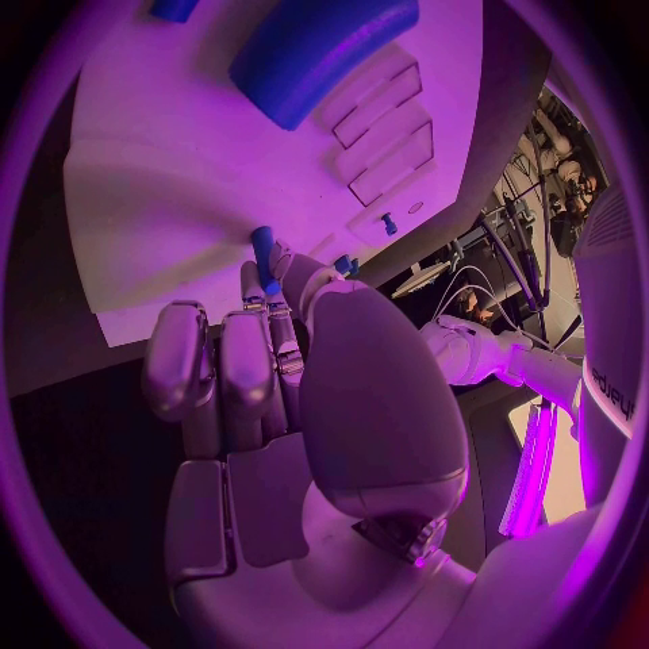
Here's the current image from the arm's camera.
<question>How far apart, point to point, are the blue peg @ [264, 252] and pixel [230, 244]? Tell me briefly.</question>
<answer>A straight line from the blue peg @ [264, 252] to pixel [230, 244] would be 3.9 cm long.</answer>
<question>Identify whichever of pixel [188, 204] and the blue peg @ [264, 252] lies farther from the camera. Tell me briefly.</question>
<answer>Depth comparison of pixel [188, 204] and the blue peg @ [264, 252]: the farther is the blue peg @ [264, 252].</answer>
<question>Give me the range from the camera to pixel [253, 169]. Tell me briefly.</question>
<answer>Looking through the camera, pixel [253, 169] is about 8.9 cm away.</answer>
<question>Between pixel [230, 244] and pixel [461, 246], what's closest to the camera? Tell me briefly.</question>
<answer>Between pixel [230, 244] and pixel [461, 246], the lens is nearest to pixel [230, 244].</answer>
